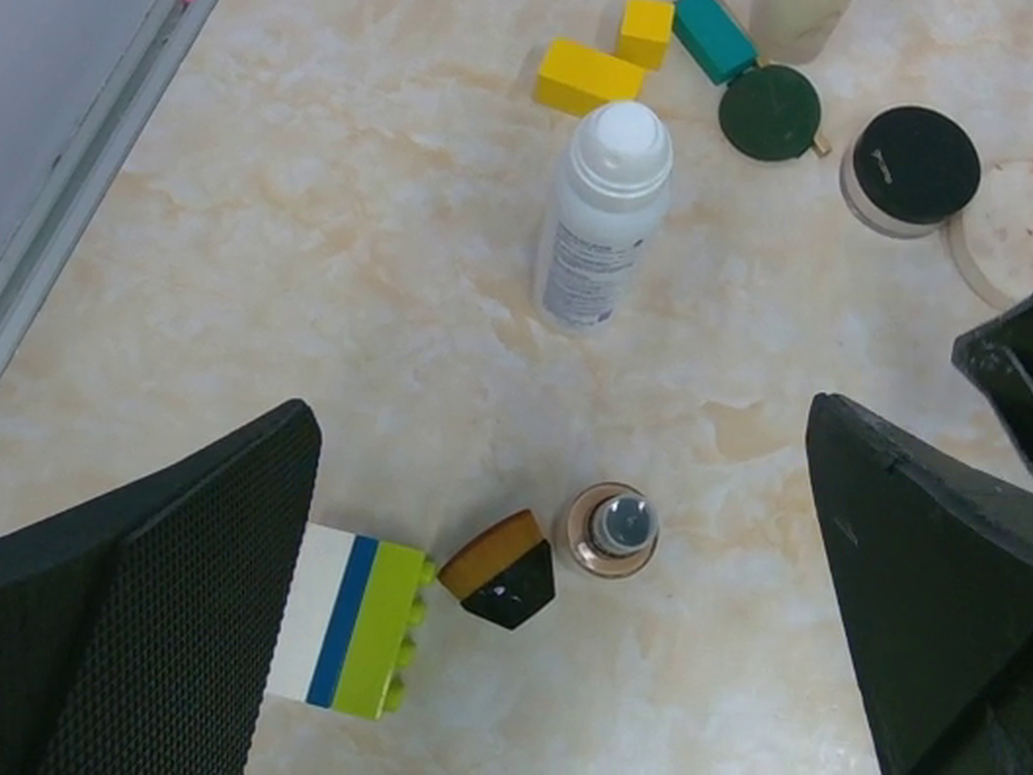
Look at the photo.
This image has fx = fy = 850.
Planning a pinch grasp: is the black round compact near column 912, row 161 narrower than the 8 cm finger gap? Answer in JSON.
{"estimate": true}
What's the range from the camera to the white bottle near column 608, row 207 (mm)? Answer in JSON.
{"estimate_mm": 276}
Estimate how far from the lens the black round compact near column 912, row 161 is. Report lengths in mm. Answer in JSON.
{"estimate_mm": 416}
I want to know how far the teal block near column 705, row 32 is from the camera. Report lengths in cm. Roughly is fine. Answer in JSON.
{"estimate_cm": 45}
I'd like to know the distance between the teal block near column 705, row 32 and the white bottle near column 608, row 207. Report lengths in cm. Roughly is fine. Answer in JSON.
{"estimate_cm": 21}
